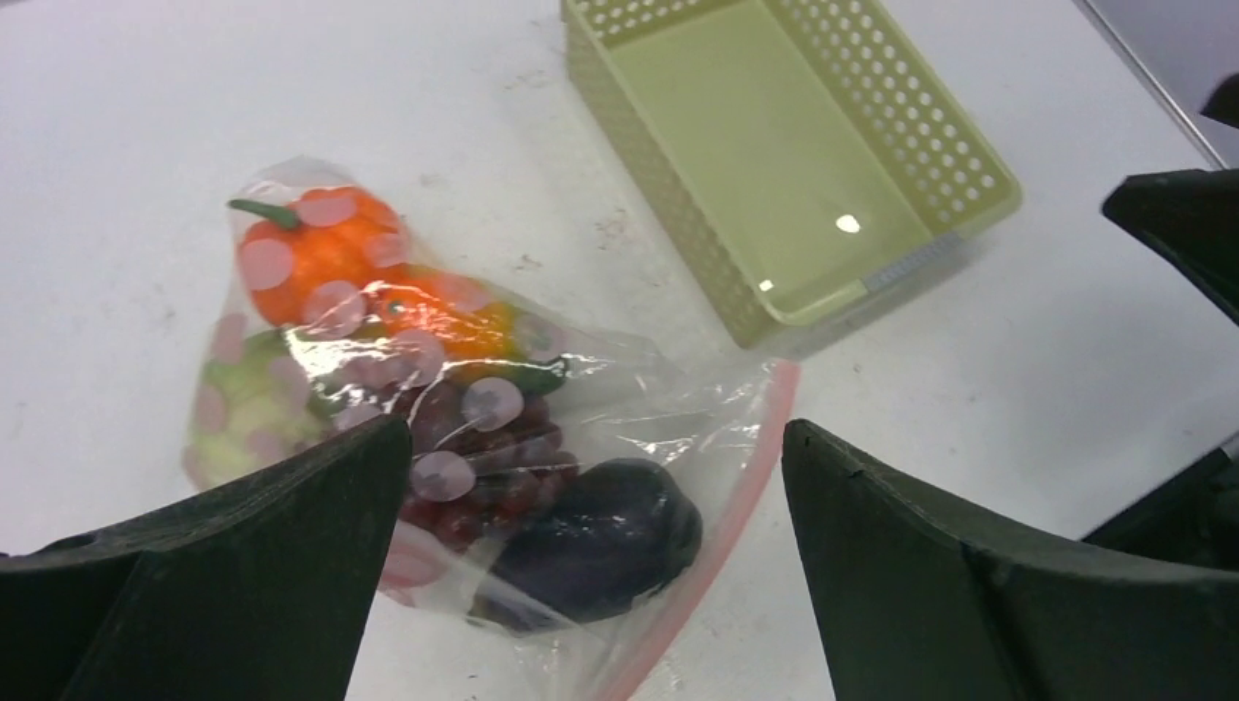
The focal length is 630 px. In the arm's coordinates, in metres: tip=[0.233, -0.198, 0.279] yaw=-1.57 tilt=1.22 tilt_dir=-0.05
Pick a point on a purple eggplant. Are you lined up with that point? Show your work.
Purple eggplant: at (599, 554)
Where the gripper would land, going straight down: (562, 503)
Error right in the image ≈ 0.020 m
Error up in the image ≈ -0.023 m
Image right, in the arm's axes = (cos(yaw), sin(yaw)) = (cos(-1.57), sin(-1.57)) = (0.001, -1.000)
Image up, in the arm's axes = (-sin(yaw), cos(yaw)) = (1.000, 0.001)
Move = error right * image right + error up * image up = 0.020 * (0.001, -1.000) + (-0.023) * (1.000, 0.001) = (-0.023, -0.020) m
Goal = tip + move = (0.233, -0.198) + (-0.023, -0.020) = (0.210, -0.218) m
Length of the move = sqrt((-0.023)^2 + (-0.020)^2) = 0.030 m
Lined up (within 0.02 m)? 0.030 >= 0.02, so no
